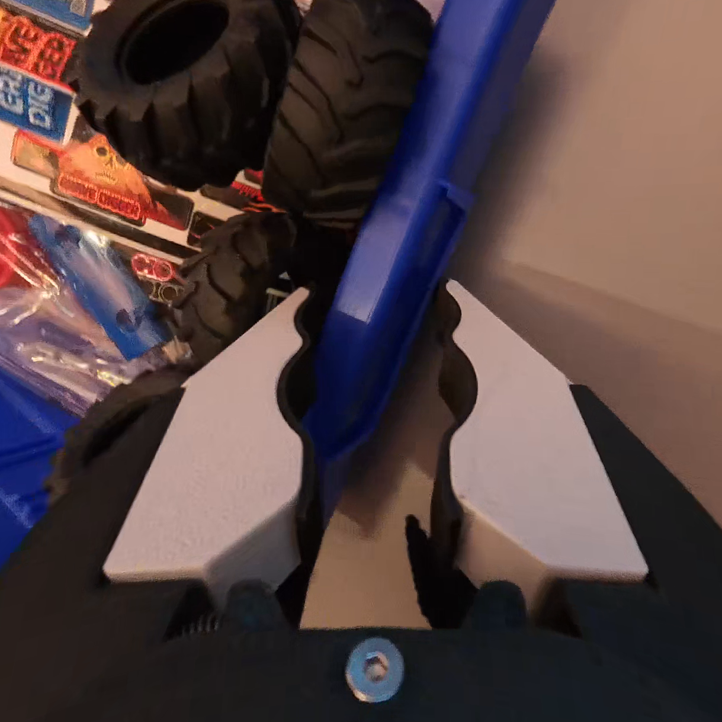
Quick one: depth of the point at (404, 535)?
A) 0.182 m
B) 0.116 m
A
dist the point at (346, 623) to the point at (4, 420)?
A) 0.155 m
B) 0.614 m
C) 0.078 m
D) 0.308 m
A
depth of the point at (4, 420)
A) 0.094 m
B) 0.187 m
B
